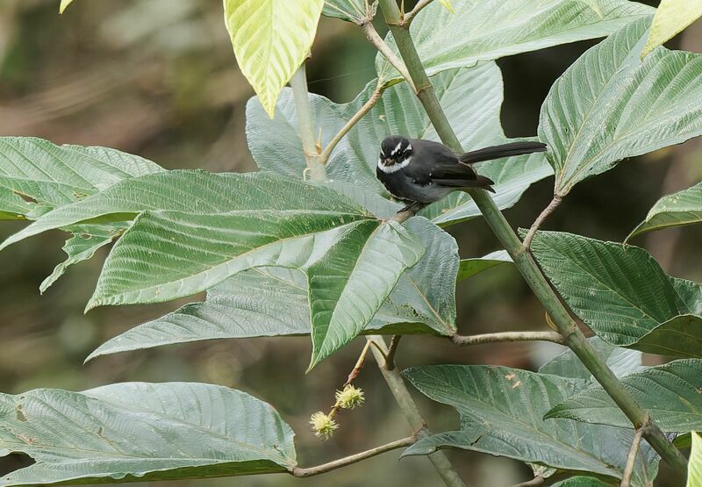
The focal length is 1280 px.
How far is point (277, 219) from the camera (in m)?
0.85
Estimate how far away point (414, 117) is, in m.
1.17
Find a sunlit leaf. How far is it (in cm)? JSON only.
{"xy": [407, 120], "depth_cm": 117.3}
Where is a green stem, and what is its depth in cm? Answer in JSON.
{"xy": [306, 125], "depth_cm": 107.5}
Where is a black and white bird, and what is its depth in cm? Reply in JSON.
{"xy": [437, 167], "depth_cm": 119.4}
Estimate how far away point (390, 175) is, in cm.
122.3
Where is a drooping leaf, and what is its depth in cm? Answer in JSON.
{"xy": [291, 304], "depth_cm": 98.2}
